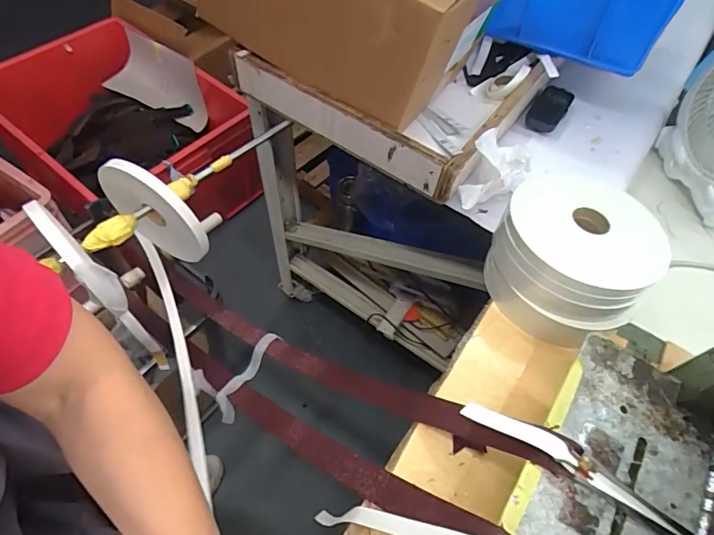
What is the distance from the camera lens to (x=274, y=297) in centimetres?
148.4

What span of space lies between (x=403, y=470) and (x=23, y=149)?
4.494 ft

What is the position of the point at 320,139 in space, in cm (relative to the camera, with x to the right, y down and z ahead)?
(-12.2, -42.9, 150.2)

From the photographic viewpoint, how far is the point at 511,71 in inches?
28.25

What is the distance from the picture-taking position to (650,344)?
1.685ft

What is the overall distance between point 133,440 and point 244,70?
0.574 m

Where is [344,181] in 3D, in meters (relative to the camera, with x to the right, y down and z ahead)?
(-0.030, -0.202, 1.051)

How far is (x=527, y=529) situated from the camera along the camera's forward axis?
318mm

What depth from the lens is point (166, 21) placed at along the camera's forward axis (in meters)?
1.585

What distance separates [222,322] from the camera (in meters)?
0.738

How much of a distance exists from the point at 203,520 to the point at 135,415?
0.262ft

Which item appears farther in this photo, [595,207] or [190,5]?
[190,5]

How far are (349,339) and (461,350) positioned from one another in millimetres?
947

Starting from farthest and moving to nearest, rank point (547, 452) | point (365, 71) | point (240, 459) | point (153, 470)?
1. point (240, 459)
2. point (365, 71)
3. point (547, 452)
4. point (153, 470)

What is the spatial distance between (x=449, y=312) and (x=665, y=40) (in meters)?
0.713

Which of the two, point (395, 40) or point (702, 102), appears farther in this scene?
point (702, 102)

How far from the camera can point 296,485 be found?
1.136 metres

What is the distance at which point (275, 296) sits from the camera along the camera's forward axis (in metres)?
1.485

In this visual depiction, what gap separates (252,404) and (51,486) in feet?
0.857

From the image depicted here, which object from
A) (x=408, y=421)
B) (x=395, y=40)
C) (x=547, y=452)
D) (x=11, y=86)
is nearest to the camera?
(x=547, y=452)

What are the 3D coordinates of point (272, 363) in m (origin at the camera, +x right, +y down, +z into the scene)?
(-0.122, 0.138, 0.642)

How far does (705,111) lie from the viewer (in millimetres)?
693

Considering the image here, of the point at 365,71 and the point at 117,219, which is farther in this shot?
the point at 365,71
